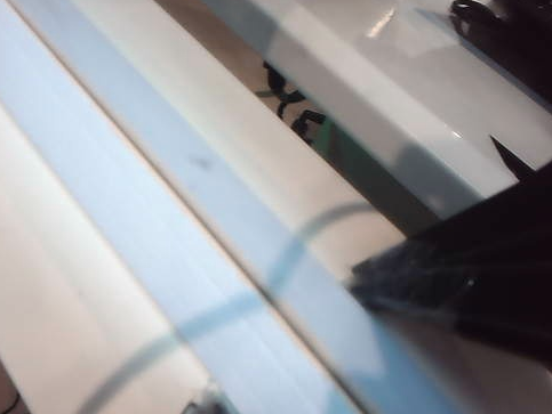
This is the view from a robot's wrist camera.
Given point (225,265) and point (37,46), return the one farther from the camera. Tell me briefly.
It's point (37,46).
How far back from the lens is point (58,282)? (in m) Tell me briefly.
Approximately 0.120 metres.
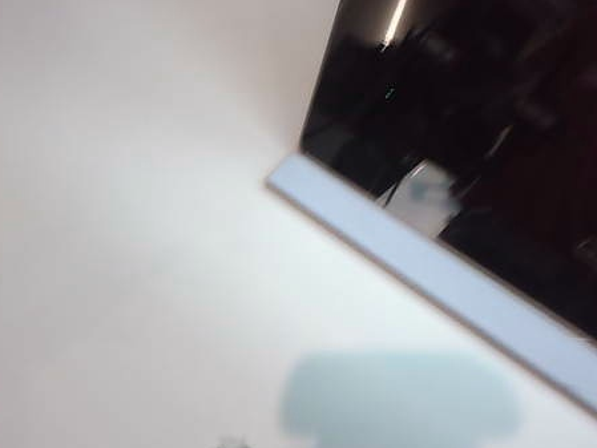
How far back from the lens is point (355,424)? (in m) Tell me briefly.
Approximately 0.227 metres.
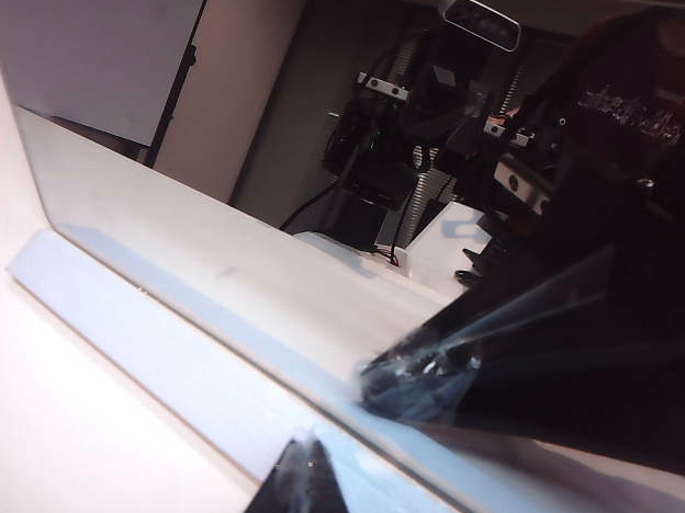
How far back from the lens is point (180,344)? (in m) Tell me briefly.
Approximately 0.120 metres.
